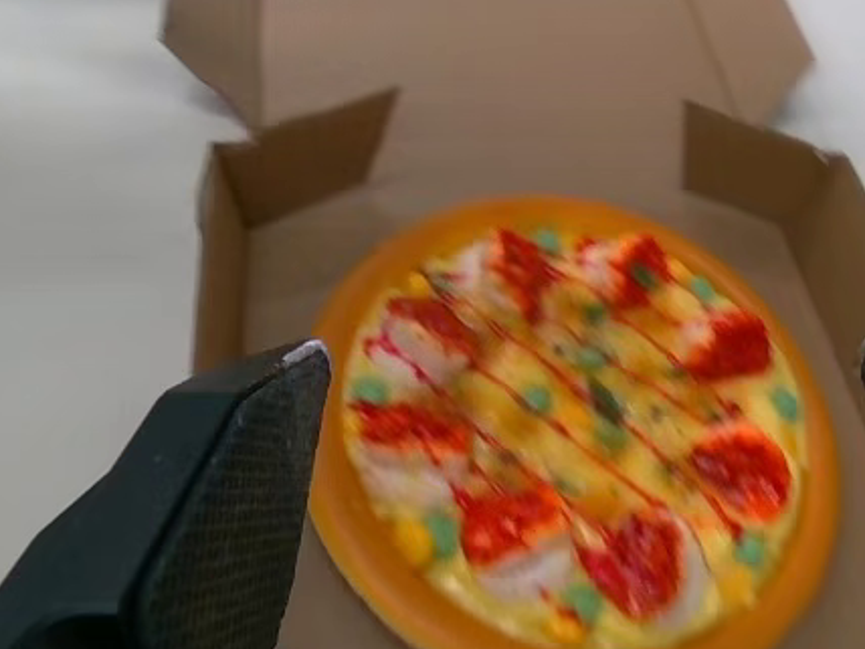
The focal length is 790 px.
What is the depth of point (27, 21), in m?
0.308
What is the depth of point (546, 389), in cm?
24.2
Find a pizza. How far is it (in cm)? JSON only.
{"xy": [574, 427], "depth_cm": 23.6}
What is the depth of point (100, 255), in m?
0.257
